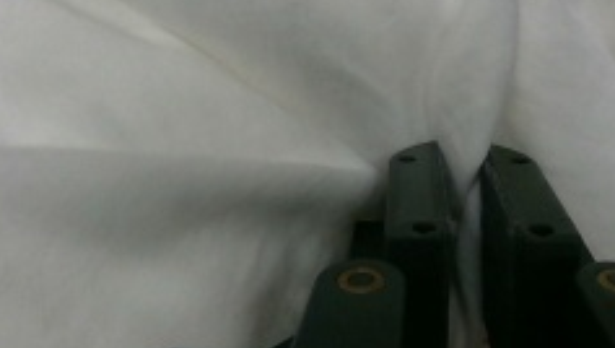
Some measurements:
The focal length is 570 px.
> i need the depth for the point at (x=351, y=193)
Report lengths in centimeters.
11.4 centimetres
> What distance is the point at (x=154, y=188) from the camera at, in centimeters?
11.4 centimetres
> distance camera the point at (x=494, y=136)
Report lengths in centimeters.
11.6 centimetres
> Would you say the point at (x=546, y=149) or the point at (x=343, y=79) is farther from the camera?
the point at (x=343, y=79)
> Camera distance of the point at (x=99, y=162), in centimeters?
11.6 centimetres
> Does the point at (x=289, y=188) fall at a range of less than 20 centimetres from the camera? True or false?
true
